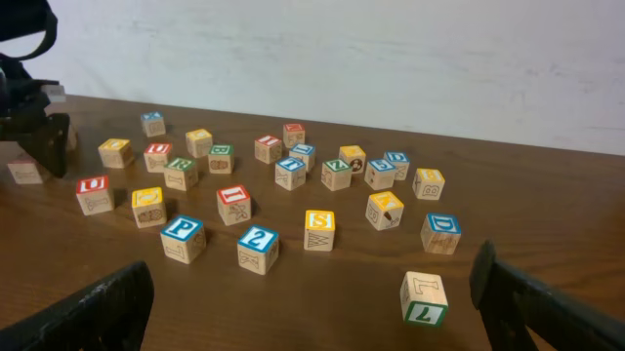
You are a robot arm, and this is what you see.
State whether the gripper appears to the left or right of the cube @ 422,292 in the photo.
Left.
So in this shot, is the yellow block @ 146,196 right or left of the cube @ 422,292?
Left.
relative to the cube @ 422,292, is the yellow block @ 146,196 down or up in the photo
Up.
